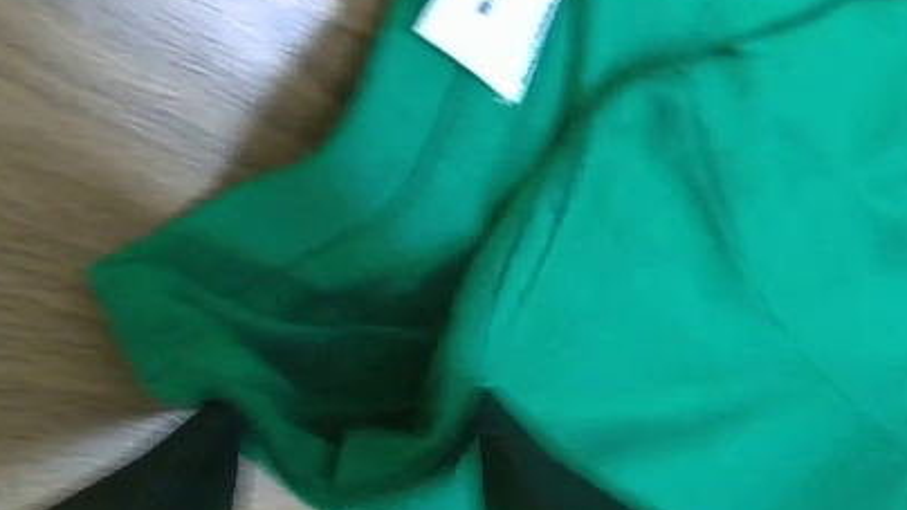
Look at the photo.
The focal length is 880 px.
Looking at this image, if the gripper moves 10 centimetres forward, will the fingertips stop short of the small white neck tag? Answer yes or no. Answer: No.
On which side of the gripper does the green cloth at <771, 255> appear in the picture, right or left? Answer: Right.
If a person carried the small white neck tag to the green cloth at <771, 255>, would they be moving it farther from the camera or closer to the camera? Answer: Farther.
